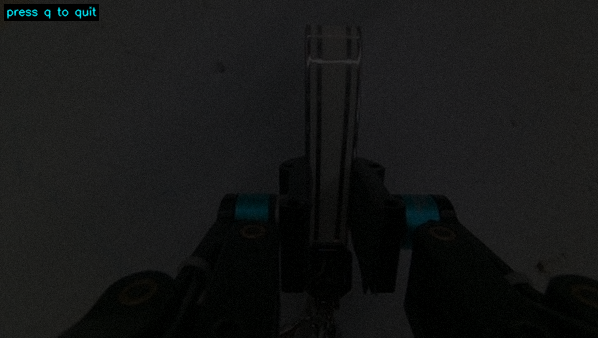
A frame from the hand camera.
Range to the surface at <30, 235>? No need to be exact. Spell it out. thirteen centimetres
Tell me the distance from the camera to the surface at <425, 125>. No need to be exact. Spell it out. thirteen centimetres
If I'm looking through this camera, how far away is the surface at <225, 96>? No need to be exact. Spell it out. thirteen centimetres
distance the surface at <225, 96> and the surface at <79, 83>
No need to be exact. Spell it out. seven centimetres
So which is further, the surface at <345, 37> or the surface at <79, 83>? the surface at <79, 83>
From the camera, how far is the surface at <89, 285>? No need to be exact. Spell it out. thirteen centimetres
